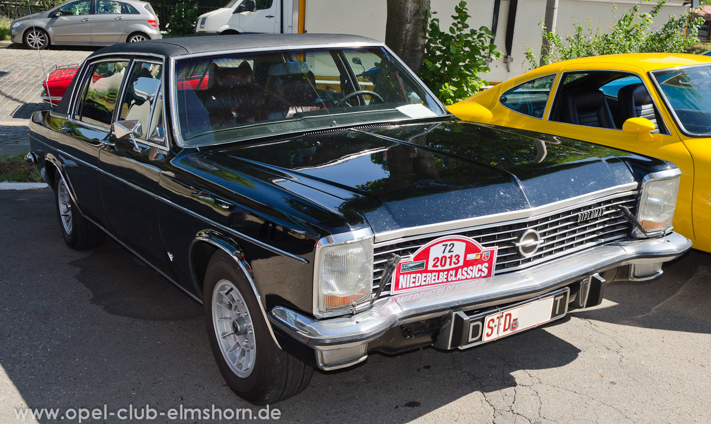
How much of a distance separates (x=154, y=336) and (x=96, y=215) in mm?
1142

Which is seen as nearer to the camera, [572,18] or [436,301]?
[436,301]

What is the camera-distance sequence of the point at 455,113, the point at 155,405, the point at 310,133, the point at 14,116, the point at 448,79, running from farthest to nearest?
the point at 14,116
the point at 448,79
the point at 455,113
the point at 310,133
the point at 155,405

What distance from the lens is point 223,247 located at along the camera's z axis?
112 inches

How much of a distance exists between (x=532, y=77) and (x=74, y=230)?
13.4 ft

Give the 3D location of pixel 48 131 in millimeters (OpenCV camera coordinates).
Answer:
(-2456, -642, 5105)

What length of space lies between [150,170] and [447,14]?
37.1 feet

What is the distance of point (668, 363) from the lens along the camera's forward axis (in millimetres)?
3475

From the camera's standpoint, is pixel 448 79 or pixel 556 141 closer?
pixel 556 141

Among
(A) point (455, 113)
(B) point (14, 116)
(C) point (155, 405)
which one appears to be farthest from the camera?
(B) point (14, 116)

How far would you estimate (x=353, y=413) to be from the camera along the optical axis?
3020 mm

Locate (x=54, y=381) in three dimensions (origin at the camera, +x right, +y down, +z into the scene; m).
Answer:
(-1.55, 0.87, 3.29)

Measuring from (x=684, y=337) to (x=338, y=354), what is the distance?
94.8 inches

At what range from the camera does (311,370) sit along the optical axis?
9.57 ft

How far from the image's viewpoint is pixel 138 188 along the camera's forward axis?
3.67 meters

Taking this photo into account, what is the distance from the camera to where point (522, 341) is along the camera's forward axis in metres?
3.75

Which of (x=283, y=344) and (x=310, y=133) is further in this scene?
(x=310, y=133)

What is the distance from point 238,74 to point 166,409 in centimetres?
187

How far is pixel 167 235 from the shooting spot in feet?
11.3

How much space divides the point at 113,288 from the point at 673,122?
4.14 m

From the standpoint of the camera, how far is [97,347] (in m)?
3.65

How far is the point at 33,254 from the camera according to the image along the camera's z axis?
5.15m

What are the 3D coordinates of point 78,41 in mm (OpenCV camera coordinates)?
(-8005, -4923, 18453)
